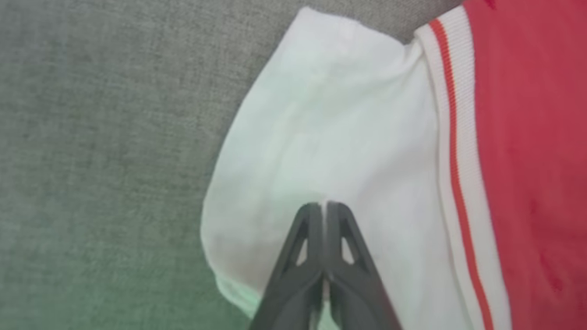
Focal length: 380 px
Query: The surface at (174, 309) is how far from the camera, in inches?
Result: 4.2 in
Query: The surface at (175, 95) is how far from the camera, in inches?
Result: 4.3 in
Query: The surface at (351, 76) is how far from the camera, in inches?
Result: 4.7 in
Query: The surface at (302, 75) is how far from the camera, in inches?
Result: 4.5 in
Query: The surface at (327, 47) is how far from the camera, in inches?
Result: 4.6 in
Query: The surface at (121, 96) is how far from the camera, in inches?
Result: 4.2 in
